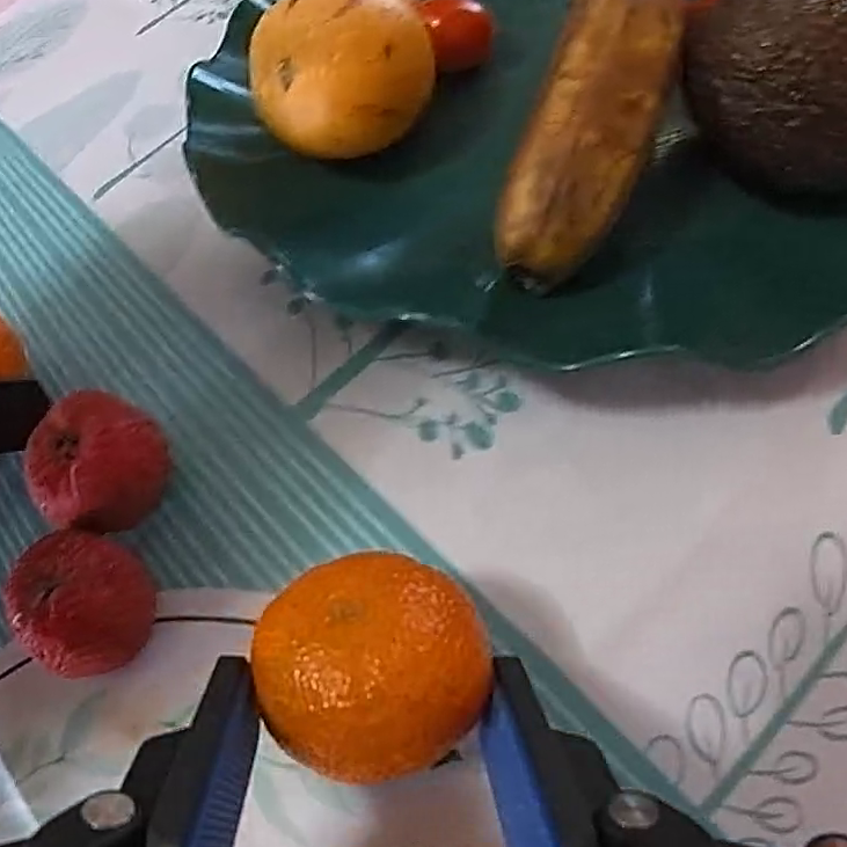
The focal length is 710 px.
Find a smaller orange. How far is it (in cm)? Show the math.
Position in the image: (367, 657)
Opposite edges: (258, 698), (485, 634)
Apparent size = √((485 - 258)² + (698 - 634)²) = 236 px
Actual size ≈ 3.8 cm
Depth = focal length × actual size / apparent size = 710 × 3.8 / 236 = 11.4 cm
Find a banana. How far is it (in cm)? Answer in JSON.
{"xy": [586, 139], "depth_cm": 14.0}
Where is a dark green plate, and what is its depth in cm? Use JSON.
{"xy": [709, 270], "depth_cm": 15.6}
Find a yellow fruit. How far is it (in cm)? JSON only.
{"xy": [342, 61], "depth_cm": 15.9}
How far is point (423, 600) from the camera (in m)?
0.111
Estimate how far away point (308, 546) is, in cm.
15.6
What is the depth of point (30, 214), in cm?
22.7
